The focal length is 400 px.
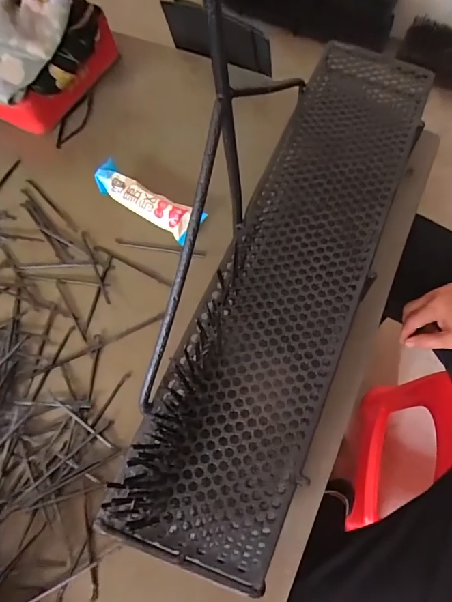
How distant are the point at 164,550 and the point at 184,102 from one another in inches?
22.52

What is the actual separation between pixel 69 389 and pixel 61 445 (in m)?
0.06

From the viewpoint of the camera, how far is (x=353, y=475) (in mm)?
865

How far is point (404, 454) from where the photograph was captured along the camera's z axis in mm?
875

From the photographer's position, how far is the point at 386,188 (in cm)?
44.4

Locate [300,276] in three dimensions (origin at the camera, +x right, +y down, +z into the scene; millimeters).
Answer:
(79, -23, 406)

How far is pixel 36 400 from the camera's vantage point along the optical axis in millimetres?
450

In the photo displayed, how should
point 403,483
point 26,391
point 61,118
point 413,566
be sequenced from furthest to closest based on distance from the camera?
1. point 403,483
2. point 61,118
3. point 26,391
4. point 413,566

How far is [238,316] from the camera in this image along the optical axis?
38.6cm

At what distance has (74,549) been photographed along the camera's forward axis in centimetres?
38.8

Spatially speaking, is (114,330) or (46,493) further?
(114,330)

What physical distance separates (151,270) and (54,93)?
273 mm

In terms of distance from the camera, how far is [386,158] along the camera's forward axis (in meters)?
0.45

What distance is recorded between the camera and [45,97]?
1.889 ft

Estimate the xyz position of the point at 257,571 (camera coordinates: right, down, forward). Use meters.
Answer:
(0.027, 0.215, 0.304)

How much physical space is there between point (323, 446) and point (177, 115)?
1.642 ft

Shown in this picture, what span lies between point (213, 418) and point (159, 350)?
0.08m

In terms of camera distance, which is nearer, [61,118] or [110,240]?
[110,240]

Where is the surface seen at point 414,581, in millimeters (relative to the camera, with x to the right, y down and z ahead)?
(184, 274, 354)

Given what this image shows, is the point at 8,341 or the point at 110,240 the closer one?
the point at 8,341

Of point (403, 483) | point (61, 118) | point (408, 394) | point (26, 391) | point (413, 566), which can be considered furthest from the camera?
point (403, 483)

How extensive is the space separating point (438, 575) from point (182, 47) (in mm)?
775

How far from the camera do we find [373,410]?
88.0cm
